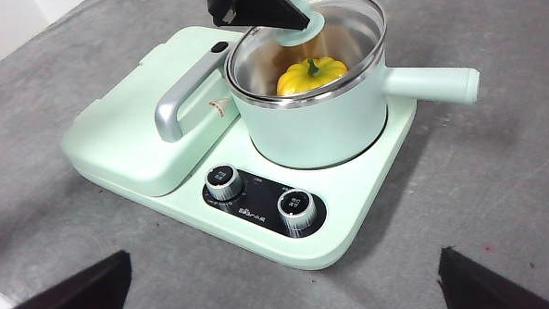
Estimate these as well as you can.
Left or right in the image: which way should the steamer at (314, 132) be moved to line up with the gripper? Left.
If the goal is alignment with the lid at (351, 21), is the correct sideways move for the gripper right or left? Right.
On the screen, to get to the lid at (351, 21), which vertical direction does the steamer at (314, 132) need to take? Up.
